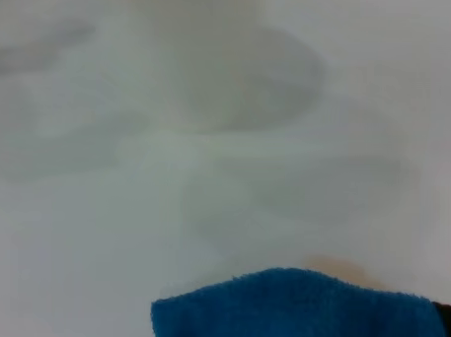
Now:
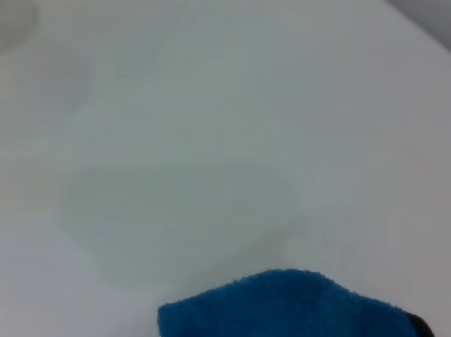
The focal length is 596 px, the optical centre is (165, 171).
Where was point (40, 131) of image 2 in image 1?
[366, 209]
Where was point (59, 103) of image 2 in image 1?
[379, 175]
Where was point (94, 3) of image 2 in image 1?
[390, 52]
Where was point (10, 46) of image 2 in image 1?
[308, 107]
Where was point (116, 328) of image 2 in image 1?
out of view
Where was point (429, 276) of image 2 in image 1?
out of view
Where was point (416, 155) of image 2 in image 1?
out of view
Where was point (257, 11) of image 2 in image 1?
out of view
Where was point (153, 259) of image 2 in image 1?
out of view
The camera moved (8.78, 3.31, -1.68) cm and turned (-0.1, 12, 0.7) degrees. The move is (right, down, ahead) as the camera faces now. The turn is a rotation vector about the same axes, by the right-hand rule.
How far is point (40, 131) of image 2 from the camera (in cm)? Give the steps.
Same point in image 1: (366, 209)
Lens distortion: small
With the camera's turn undone = (366, 209) rotated by (0.1, -12, -0.7) degrees = (235, 205)
Disparity in x = 235 - 40 = 195 px
Pixels from centre = 235 - 165 = 70 px
Depth = (focal length × move right - pixels from centre × move ahead) / disparity = (596 × 8.78 - 70 × (-1.68)) / 195 = (5232.88 - (-117.6)) / 195 = 5350.48 / 195 = 27.4 cm
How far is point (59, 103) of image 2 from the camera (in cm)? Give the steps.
Same point in image 1: (379, 175)
Lens distortion: small
With the camera's turn undone = (379, 175) rotated by (0.1, -12, -0.7) degrees = (246, 172)
Disparity in x = 246 - 59 = 187 px
Pixels from centre = 246 - 165 = 81 px
Depth = (focal length × move right - pixels from centre × move ahead) / disparity = (596 × 8.78 - 81 × (-1.68)) / 187 = (5232.88 - (-136.08)) / 187 = 5368.96 / 187 = 28.7 cm
